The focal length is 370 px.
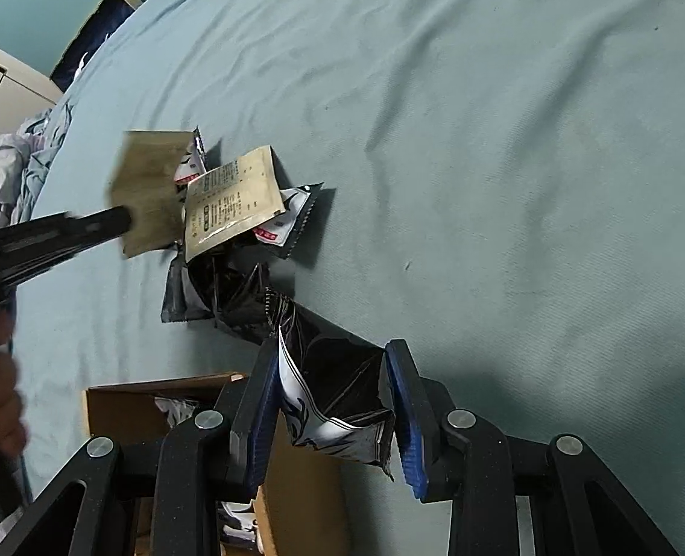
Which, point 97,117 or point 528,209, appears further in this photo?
point 97,117

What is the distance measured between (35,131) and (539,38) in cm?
134.2

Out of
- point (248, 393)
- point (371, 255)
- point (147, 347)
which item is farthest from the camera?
point (147, 347)

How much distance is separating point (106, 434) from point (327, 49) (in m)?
0.370

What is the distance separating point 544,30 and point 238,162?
9.85 inches

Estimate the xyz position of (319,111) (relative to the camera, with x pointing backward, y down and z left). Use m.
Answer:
(-0.268, -0.128, 0.018)

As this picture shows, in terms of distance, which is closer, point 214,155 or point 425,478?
point 425,478

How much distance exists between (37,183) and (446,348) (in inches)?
34.78

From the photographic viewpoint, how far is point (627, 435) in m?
0.133

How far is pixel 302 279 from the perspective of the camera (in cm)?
24.4

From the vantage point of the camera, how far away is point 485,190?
7.73 inches

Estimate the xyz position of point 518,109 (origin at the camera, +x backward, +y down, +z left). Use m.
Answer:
(-0.194, -0.102, -0.109)

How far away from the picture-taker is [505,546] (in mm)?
44

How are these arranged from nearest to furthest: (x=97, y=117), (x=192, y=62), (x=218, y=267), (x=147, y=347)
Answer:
(x=218, y=267) → (x=147, y=347) → (x=192, y=62) → (x=97, y=117)

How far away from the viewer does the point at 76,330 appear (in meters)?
0.377

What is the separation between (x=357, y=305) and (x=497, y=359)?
0.088 m

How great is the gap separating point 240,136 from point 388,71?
14.2cm

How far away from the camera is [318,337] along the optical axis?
4.48 inches

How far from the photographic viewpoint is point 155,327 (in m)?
0.304

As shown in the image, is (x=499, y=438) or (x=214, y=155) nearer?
(x=499, y=438)

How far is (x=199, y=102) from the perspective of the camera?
35.4cm

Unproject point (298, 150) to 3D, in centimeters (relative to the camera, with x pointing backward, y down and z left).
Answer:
(-26.9, -9.6, 3.3)

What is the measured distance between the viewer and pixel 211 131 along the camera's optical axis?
32.8 cm
